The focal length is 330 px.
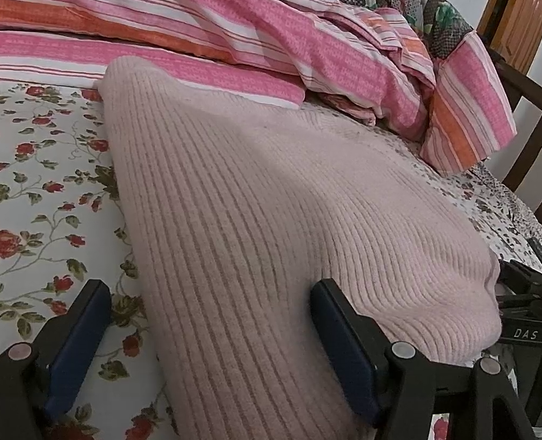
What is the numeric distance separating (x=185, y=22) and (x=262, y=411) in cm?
38.8

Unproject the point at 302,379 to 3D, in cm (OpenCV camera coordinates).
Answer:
(1.1, 4.7, 9.1)

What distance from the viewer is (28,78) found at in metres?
0.214

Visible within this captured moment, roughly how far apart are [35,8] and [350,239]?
0.370 m

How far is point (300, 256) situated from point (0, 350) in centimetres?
11.1

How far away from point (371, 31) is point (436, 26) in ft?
0.777

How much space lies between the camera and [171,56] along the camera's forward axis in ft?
1.119

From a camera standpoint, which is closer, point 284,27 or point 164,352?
point 164,352

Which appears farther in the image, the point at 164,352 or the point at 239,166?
the point at 239,166

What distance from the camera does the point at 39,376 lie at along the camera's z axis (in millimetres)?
60

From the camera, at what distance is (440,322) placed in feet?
0.389

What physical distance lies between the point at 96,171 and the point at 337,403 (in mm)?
170

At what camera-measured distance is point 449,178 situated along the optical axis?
0.580 m

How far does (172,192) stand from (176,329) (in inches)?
2.26

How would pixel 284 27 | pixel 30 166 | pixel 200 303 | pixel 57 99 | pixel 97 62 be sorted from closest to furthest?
pixel 200 303, pixel 30 166, pixel 57 99, pixel 97 62, pixel 284 27

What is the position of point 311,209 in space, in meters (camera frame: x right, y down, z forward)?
(0.018, -0.005, 0.142)

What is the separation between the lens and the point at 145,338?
11.0cm

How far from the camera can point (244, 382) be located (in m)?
0.086

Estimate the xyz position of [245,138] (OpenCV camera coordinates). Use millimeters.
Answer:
(-13, -44, 173)

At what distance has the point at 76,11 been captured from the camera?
0.841 feet

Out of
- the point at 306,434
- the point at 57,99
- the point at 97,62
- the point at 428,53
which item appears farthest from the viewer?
the point at 428,53

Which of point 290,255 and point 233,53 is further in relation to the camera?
point 233,53

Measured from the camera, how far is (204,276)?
107 millimetres
